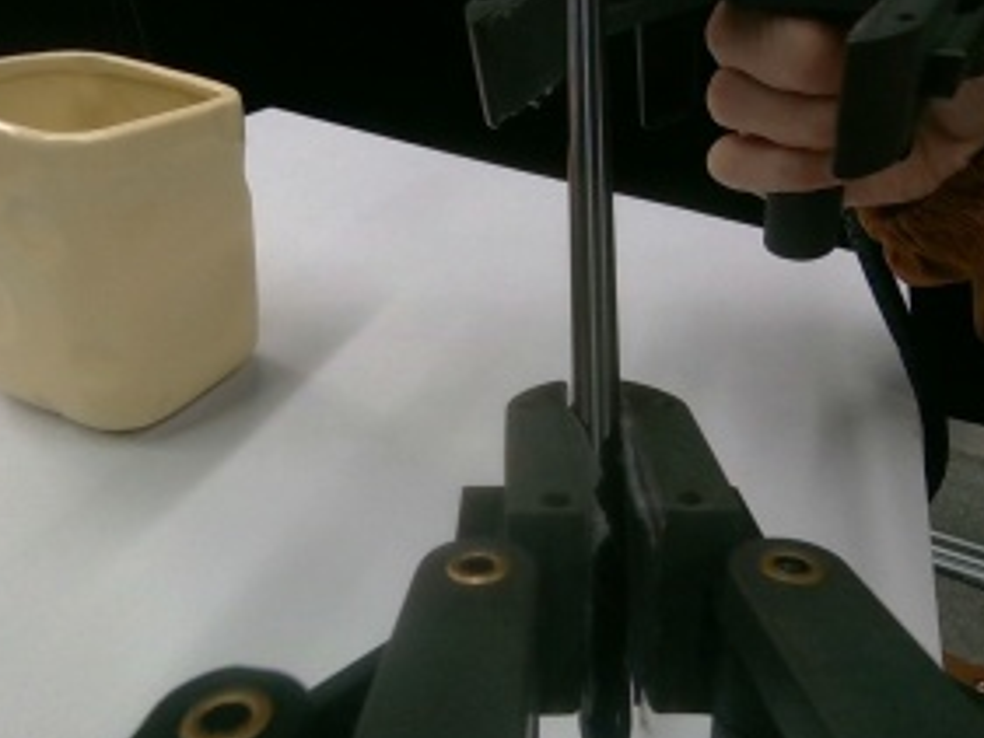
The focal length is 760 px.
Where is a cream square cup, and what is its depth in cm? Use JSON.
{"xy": [78, 166], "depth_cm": 21.4}
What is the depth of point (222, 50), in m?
1.050
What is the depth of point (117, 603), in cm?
21.7
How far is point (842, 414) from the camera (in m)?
0.351
